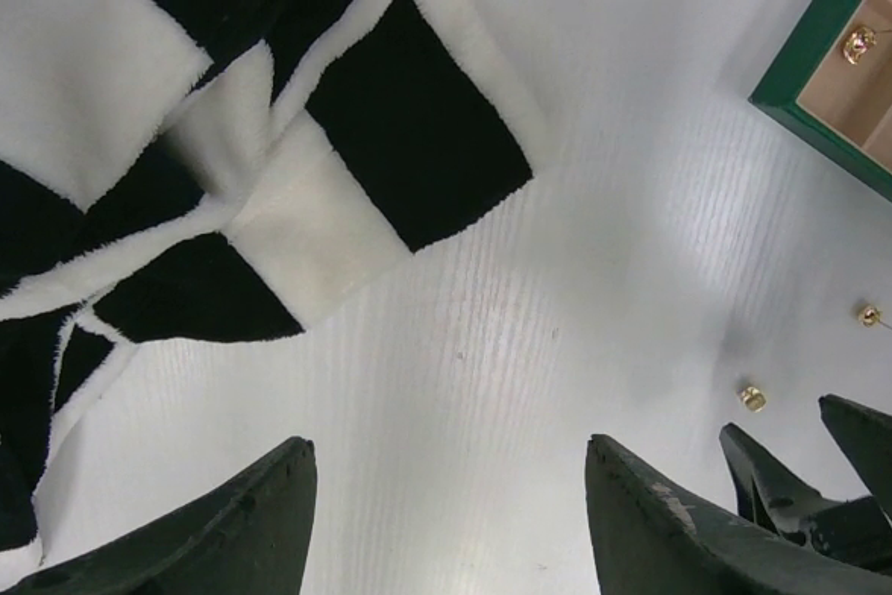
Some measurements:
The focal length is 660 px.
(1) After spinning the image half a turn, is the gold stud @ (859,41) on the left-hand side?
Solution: yes
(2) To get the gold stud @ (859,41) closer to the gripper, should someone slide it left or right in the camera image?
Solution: left
